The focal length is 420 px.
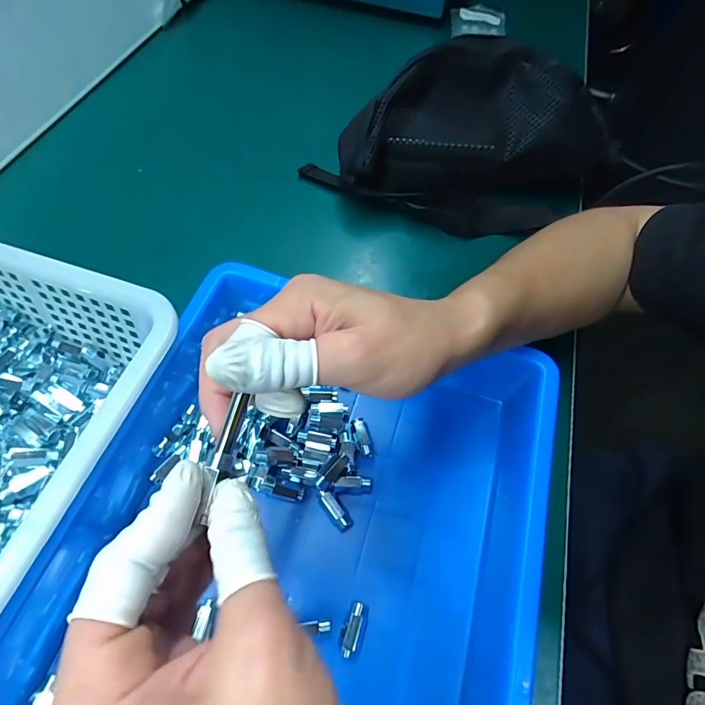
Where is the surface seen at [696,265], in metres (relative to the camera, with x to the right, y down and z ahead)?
(0.214, -0.054, 0.262)

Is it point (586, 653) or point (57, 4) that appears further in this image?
point (57, 4)

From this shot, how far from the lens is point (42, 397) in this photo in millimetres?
275

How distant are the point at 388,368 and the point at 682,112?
2.577ft

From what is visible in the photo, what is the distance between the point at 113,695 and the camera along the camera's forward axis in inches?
4.46

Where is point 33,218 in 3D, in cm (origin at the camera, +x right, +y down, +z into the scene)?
(-63.6, -26.7, 84.1)

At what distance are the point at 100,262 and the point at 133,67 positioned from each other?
431 mm

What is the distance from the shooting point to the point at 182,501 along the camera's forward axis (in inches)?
5.90

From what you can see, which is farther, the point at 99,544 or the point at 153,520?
the point at 99,544

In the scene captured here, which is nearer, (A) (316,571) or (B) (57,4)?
(A) (316,571)

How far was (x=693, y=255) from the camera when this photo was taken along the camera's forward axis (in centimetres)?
26.4

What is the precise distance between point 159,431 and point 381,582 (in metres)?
0.17

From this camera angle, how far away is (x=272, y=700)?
118 mm

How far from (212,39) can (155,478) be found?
73.7 cm

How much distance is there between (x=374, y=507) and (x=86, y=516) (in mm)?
175

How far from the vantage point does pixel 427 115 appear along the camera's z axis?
386 mm

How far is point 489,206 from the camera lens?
0.41 metres

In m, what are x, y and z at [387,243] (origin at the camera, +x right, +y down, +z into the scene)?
(0.033, -0.105, 0.403)

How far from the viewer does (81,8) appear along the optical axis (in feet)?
1.92

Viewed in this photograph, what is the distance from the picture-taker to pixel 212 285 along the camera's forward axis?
301 mm

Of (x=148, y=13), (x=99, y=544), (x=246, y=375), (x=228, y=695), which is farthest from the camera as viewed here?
(x=148, y=13)

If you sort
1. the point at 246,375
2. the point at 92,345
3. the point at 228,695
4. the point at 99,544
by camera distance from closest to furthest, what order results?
the point at 228,695
the point at 246,375
the point at 99,544
the point at 92,345

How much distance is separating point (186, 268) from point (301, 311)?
96.7 centimetres
